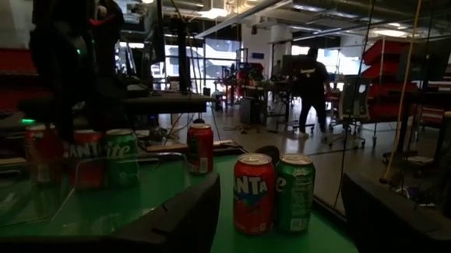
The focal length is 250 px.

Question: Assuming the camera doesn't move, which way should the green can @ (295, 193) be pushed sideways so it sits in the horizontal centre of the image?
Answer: left

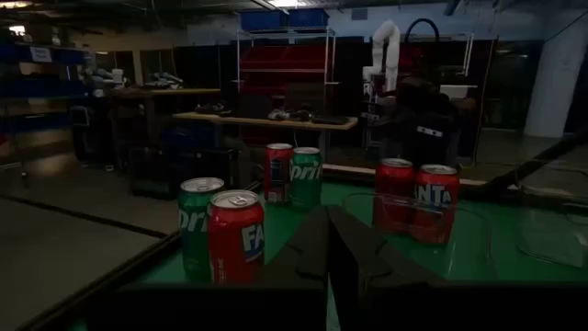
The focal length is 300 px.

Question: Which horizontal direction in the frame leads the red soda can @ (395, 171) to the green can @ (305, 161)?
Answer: left

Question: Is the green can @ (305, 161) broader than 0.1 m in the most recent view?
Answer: no

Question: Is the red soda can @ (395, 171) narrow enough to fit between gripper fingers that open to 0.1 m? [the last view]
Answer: yes

